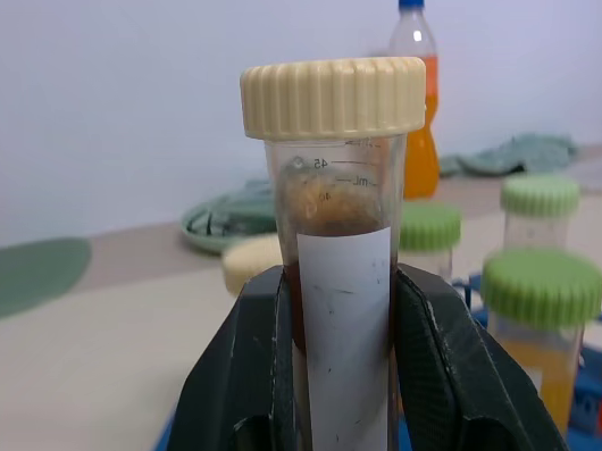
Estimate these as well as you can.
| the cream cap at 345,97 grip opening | 1.2 centimetres. |
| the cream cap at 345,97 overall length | 3.3 centimetres. |
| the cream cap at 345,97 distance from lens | 7.2 centimetres. |
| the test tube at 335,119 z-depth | 7.3 centimetres. |
